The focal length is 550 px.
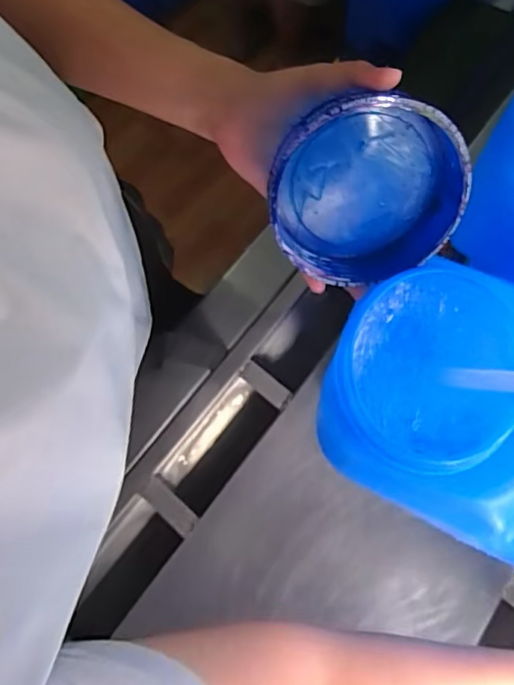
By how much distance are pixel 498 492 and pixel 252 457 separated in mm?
444

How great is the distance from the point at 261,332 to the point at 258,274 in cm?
7.9

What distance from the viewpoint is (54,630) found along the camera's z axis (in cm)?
28.0

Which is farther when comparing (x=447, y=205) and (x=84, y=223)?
(x=447, y=205)

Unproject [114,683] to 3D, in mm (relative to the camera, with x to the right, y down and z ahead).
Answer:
(-50, 128, 292)

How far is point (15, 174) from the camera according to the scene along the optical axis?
0.869 ft

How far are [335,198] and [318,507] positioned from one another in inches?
20.03

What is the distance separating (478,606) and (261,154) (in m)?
0.598

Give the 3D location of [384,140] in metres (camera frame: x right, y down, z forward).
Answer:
(0.078, -0.124, 0.306)

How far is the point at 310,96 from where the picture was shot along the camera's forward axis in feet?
0.961

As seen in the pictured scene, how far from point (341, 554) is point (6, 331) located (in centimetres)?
57.6

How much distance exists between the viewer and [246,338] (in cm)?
78.5

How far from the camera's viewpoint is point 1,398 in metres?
0.258

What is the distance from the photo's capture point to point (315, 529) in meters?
0.752

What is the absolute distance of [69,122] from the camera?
0.925 ft

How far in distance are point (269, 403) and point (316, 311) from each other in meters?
0.136

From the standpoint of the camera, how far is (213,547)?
760 mm

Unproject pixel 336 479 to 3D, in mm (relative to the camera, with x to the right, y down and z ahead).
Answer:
(112, 152, 756)

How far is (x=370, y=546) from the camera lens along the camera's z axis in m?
0.738
